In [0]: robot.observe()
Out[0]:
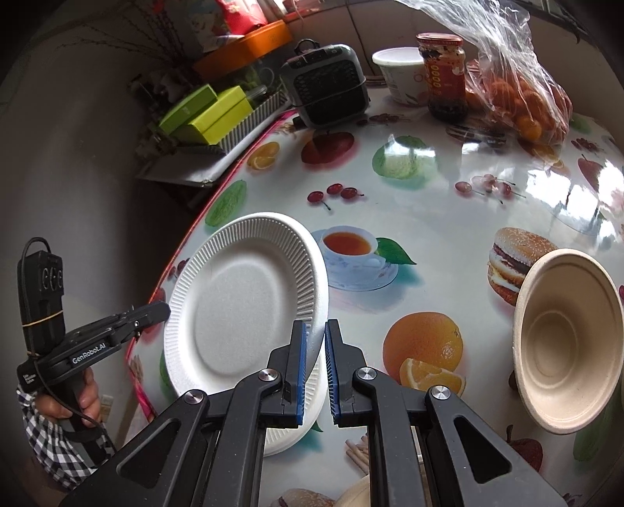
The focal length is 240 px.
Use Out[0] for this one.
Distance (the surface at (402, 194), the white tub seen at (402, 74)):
219 mm
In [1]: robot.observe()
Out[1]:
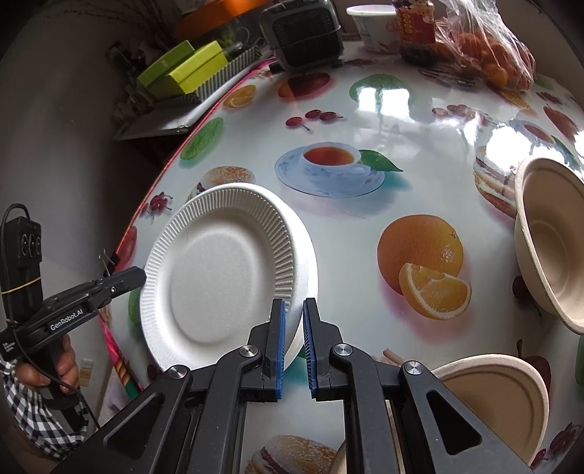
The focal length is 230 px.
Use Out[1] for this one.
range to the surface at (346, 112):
231 mm
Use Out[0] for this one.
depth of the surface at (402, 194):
237 mm
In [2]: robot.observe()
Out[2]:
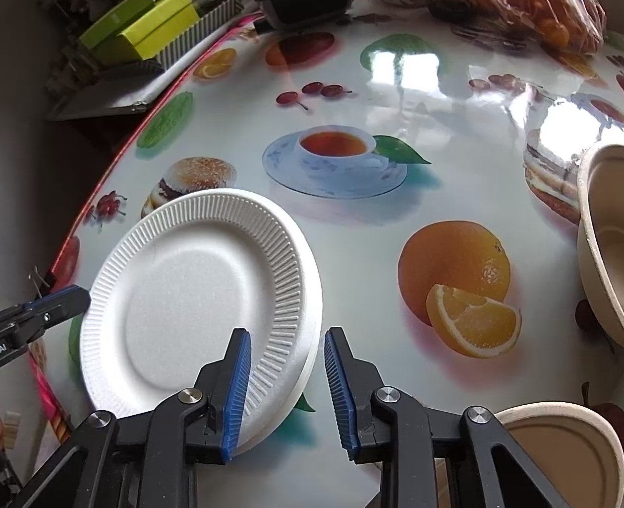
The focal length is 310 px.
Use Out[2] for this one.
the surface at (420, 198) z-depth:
176 mm
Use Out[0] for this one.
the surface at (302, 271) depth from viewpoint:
152 mm
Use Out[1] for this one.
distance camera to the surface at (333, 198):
187 mm
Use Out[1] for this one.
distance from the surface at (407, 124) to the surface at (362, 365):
226 mm
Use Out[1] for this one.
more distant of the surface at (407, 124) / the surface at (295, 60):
the surface at (295, 60)
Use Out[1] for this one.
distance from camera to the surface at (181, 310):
174 mm
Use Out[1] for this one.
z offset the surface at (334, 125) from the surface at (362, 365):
160 mm
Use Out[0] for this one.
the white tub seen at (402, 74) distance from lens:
260 mm
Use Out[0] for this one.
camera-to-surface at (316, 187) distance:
291 mm
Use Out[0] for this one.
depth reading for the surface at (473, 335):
151 mm
